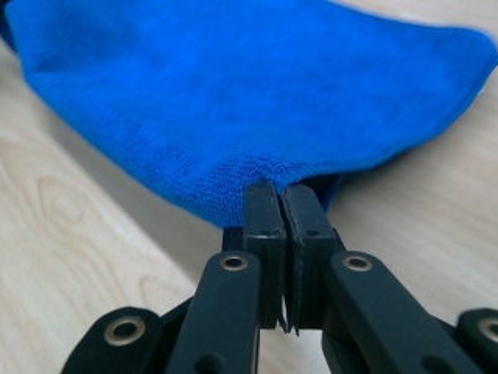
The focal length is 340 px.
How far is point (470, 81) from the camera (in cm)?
20.3
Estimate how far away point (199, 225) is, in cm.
17.3
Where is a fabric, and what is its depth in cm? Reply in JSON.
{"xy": [227, 94], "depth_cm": 22.2}
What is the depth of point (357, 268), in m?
0.068
